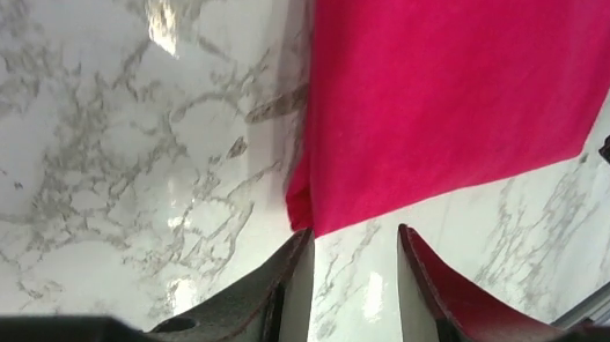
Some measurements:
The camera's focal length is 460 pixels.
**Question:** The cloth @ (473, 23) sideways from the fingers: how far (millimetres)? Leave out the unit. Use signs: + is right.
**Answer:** 49

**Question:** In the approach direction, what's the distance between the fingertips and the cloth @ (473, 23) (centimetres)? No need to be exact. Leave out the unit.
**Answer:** 9

